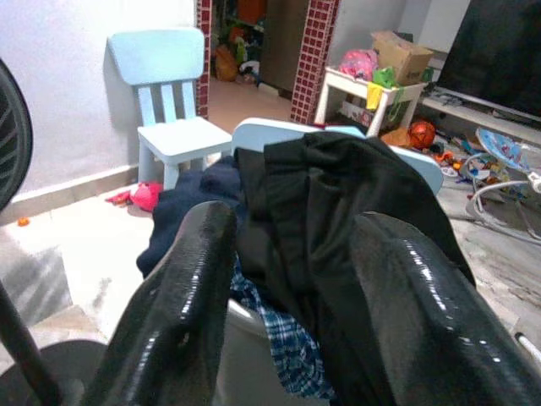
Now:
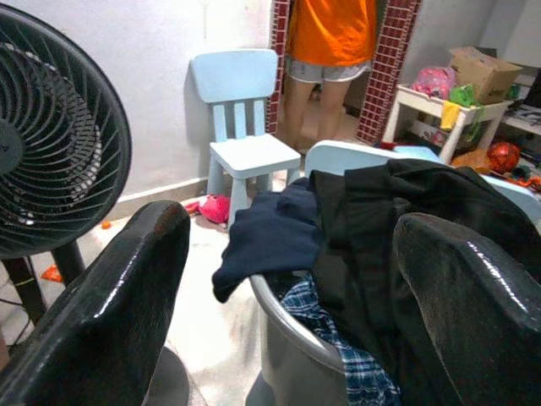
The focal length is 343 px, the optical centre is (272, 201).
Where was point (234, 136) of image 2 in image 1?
[163, 120]
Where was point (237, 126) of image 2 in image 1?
[165, 109]
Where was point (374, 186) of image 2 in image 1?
[292, 158]
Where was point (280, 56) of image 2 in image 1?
[206, 36]
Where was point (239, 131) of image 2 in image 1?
[168, 115]
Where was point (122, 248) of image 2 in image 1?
on the gripper
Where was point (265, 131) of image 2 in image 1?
[196, 114]
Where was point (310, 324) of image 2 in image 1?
[236, 295]
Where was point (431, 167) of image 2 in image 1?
[341, 137]
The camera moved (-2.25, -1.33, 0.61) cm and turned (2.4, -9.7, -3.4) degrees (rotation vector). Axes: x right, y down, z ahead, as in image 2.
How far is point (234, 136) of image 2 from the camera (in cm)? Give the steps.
Match in image 1: (163, 120)
Lens distortion: small
With the camera's turn undone = (163, 120) rotated by (-2.4, 9.7, 3.4) degrees = (229, 133)
Parallax in x = 229 - 234 = -5 px, too small to triangulate
Depth by eye ~ 150.2 cm
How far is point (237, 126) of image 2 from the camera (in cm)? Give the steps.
Match in image 1: (165, 109)
Lens distortion: small
With the camera's turn undone = (165, 109) rotated by (-2.4, 9.7, 3.4) degrees = (232, 123)
Parallax in x = 232 - 237 = -5 px, too small to triangulate
Depth by eye ~ 146.9 cm
